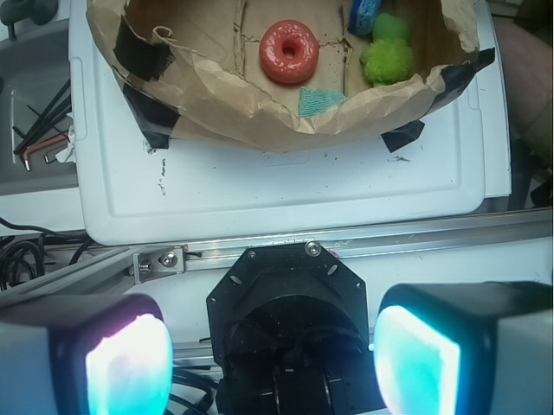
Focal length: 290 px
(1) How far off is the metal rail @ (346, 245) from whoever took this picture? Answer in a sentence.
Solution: From the lens, the metal rail @ (346, 245) is about 284 millimetres away.
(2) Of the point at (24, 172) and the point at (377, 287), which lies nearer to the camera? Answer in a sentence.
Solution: Comparing how far the point at (24, 172) and the point at (377, 287) are from the camera, the nearer is the point at (377, 287).
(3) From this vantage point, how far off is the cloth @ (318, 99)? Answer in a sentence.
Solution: As far as I can tell, the cloth @ (318, 99) is 279 millimetres from the camera.
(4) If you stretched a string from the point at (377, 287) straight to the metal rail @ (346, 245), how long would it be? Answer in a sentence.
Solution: The point at (377, 287) and the metal rail @ (346, 245) are 53 millimetres apart.
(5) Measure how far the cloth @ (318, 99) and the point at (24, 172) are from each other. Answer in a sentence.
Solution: Going straight from the cloth @ (318, 99) to the point at (24, 172) covers 520 millimetres.
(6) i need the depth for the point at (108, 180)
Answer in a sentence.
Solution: As far as I can tell, the point at (108, 180) is 297 millimetres from the camera.
